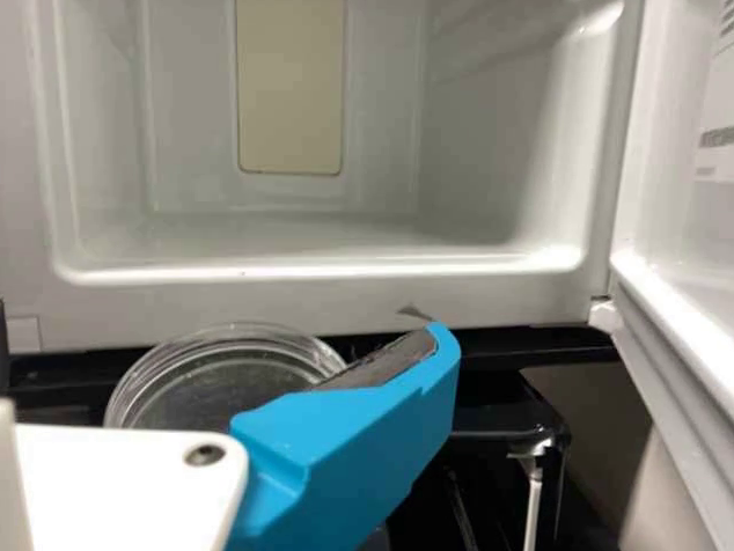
nearer of pixel (540,83) and the dish seen at (222,386):
the dish seen at (222,386)
camera range to pixel (694,19):
18.8 centimeters
3D dist pixel (585,123) to the dish seen at (222,386):
23.5 centimeters
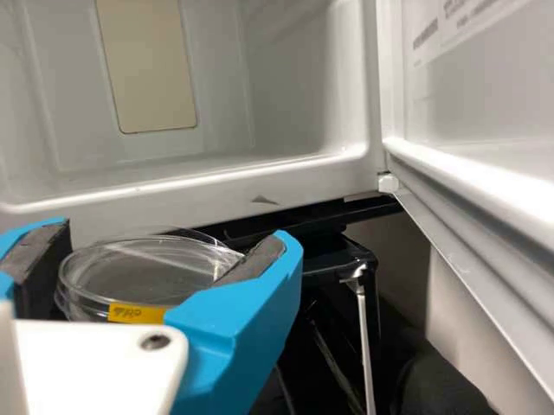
nearer of pixel (116,220) and pixel (396,242):
pixel (116,220)
camera range to pixel (119,14):
48.6 centimeters
3D dist pixel (119,14) to pixel (408,41):
40.8 centimeters
